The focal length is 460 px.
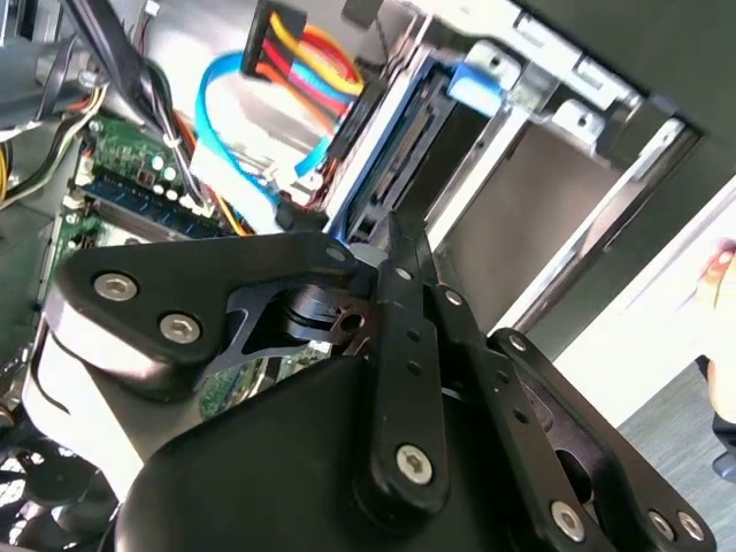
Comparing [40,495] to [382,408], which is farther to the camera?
[40,495]

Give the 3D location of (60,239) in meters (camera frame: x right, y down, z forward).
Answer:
(-0.225, -0.025, 0.331)

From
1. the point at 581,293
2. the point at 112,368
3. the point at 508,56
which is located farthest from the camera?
the point at 581,293

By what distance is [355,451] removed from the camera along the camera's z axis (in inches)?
2.69

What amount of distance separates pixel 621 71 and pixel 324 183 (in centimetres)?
14.5

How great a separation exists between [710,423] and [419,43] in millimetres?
2052

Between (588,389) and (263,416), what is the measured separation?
1.401 feet

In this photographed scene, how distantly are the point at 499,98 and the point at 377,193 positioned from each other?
0.053m

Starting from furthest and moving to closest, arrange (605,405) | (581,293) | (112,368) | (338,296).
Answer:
(605,405)
(581,293)
(338,296)
(112,368)

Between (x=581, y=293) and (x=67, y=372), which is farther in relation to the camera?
(x=581, y=293)

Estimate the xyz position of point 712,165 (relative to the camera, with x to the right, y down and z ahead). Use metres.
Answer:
(0.109, -0.034, 0.141)

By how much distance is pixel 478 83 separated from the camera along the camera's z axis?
14.1cm

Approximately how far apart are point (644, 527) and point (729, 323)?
1.167 ft

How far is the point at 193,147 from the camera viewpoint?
244mm

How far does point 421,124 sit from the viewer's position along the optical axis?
0.158 m

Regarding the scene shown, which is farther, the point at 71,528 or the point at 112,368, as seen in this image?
the point at 71,528

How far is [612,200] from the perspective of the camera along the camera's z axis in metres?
0.158

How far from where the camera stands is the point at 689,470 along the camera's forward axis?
1.799 metres

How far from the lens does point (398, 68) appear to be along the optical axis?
0.195 metres

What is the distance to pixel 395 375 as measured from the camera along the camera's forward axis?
7.9 centimetres

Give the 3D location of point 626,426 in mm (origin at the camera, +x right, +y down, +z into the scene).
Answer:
(964, 567, 1674)

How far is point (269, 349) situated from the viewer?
0.353 ft
